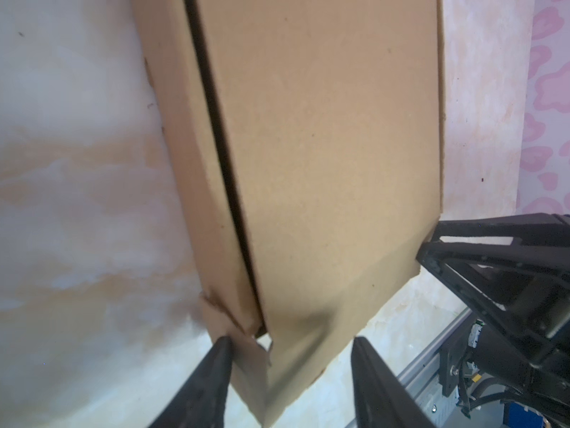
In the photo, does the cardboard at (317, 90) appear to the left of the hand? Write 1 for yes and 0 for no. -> 0
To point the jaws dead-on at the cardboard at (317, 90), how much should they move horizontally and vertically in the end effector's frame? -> 1.1 cm to the right, 8.6 cm up
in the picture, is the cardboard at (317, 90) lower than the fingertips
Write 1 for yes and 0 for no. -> 0
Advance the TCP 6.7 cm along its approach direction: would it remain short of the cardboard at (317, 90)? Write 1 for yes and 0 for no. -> 0
